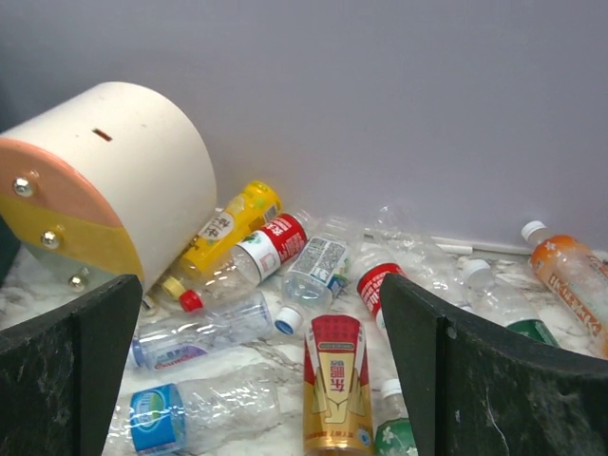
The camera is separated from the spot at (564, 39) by 45 cm.
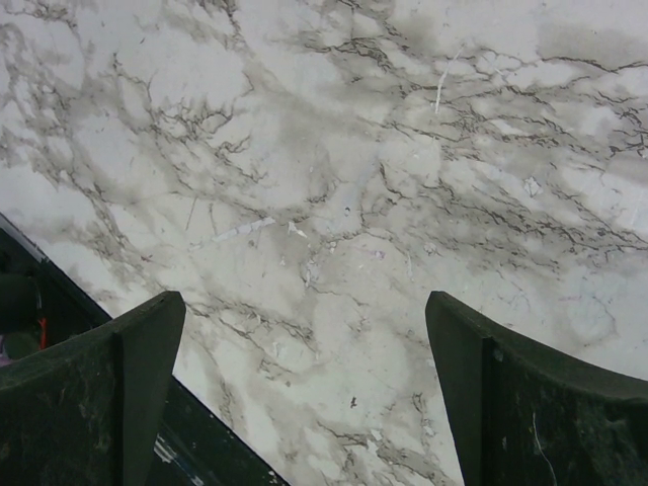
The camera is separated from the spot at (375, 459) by 30 cm.
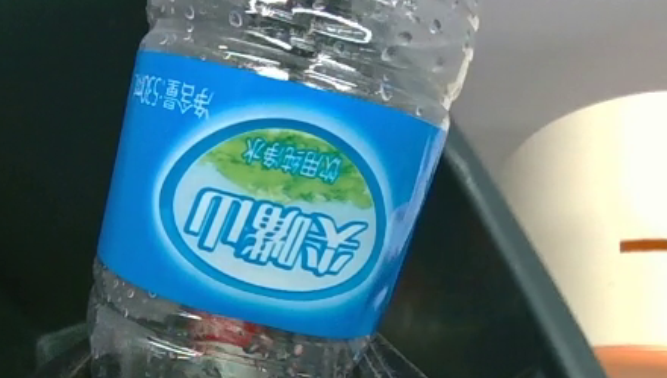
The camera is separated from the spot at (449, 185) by 24 cm.
